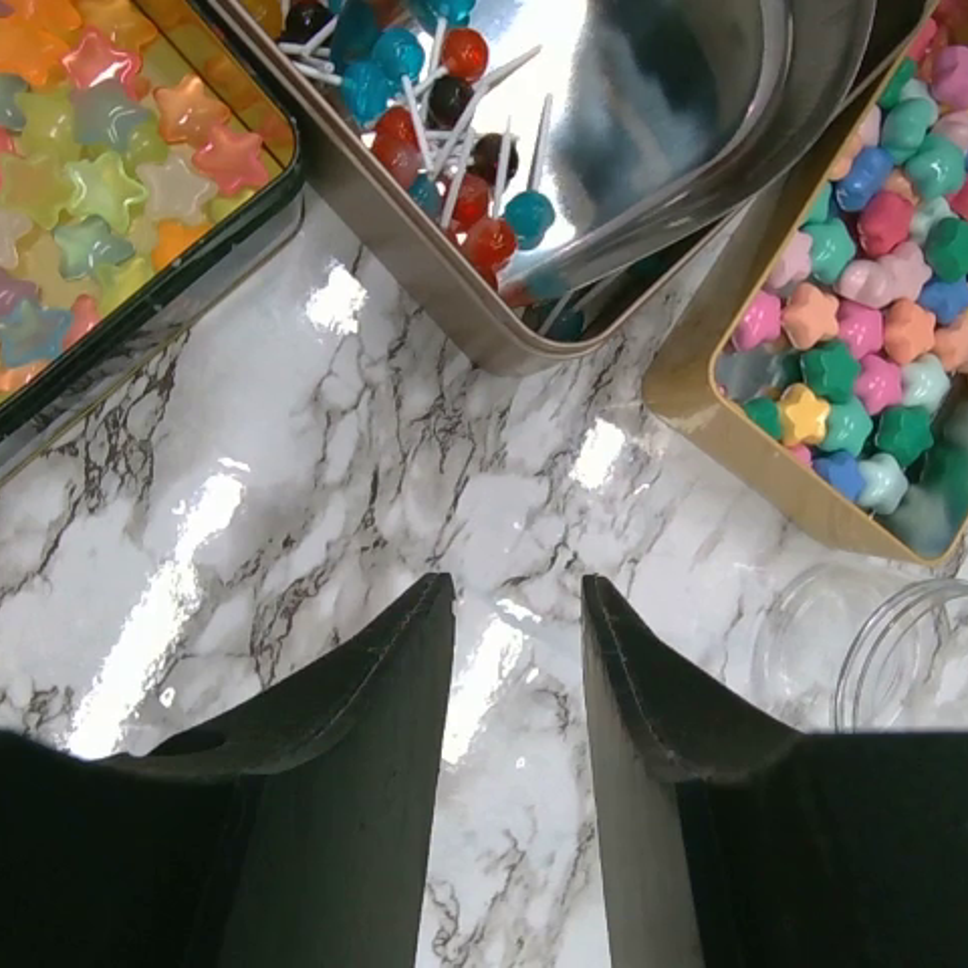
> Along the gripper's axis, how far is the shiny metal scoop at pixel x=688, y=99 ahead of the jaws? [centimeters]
Around 18.4 centimetres
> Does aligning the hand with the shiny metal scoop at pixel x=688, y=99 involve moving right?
Yes
